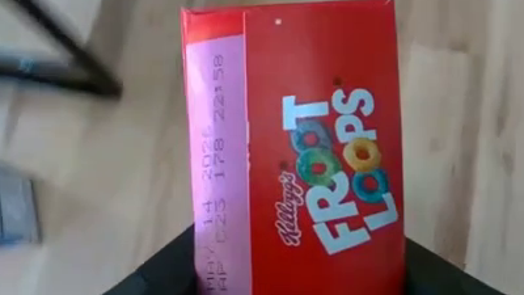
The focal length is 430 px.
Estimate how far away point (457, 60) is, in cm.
23.7
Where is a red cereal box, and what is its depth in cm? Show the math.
Location: (294, 89)
Opposite edges: (193, 189), (401, 178)
Size in the image = √((401 - 193)² + (189 - 178)²) = 208 px
Physical size ≈ 3.6 cm
Depth = focal length × physical size / size in the image = 430 × 3.6 / 208 = 7.4 cm
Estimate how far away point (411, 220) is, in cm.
22.0
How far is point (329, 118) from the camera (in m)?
0.074
